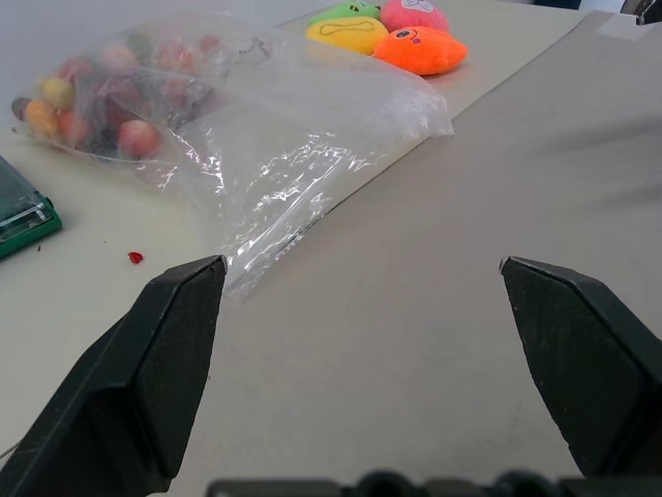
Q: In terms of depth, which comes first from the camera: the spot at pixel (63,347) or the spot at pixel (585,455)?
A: The spot at pixel (585,455)
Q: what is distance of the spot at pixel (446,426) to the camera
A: About 0.186 m
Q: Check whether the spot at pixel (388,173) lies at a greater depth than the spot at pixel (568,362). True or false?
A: True
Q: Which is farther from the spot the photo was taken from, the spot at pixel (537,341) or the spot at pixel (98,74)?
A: The spot at pixel (98,74)
